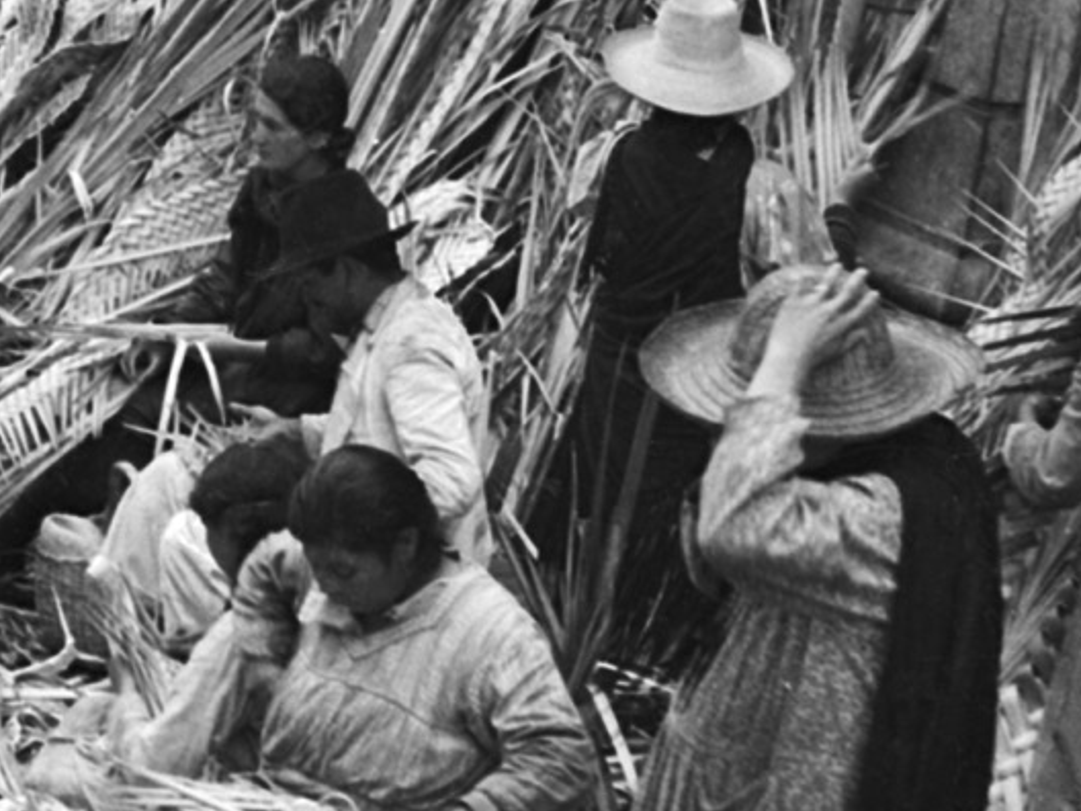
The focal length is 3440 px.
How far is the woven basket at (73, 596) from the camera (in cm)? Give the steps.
Edges: (74, 515), (82, 656)
Physical span ≈ 29.6 cm
Apparent span = √((82 − 74)² + (656 − 515)²) = 141 px
Distance from the camera = focal length × physical span ÷ apparent span = 3440 × 29.6 ÷ 141 = 722.2 cm
